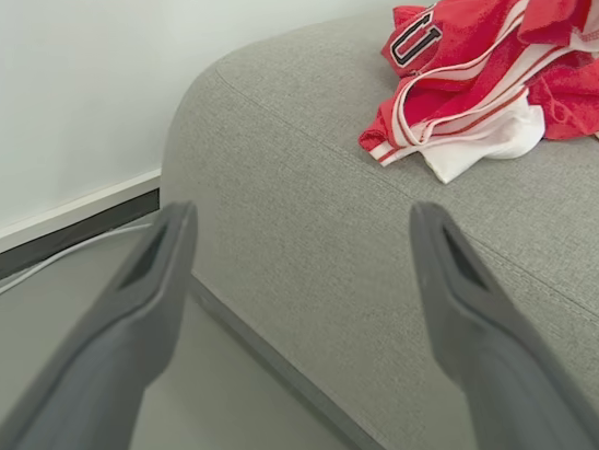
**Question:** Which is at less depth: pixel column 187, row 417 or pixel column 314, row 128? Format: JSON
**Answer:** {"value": "pixel column 314, row 128"}

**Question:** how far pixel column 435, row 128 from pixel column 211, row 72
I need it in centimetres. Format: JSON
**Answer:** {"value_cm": 22.1}

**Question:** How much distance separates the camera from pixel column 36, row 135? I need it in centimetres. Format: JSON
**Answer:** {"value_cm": 55.2}

